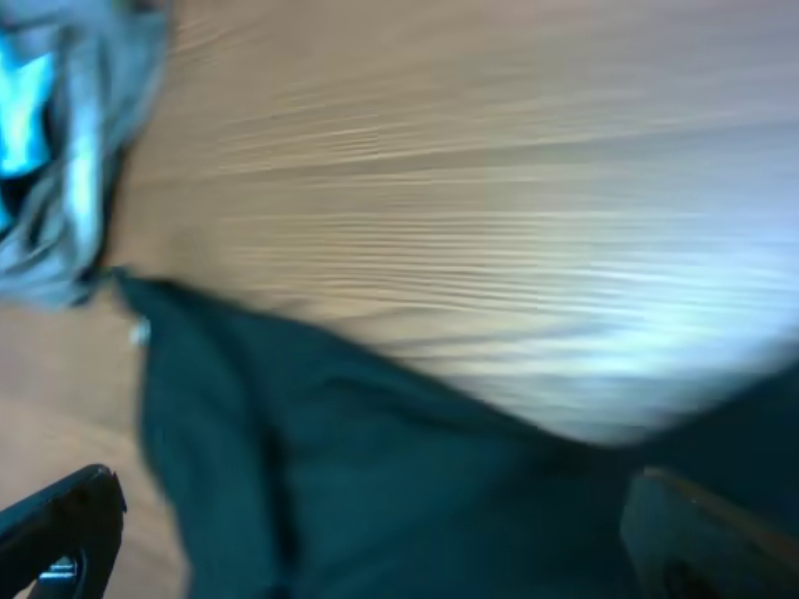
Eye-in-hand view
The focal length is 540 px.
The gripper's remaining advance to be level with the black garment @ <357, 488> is 6 in.
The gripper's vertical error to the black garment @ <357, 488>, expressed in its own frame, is 6 in down.
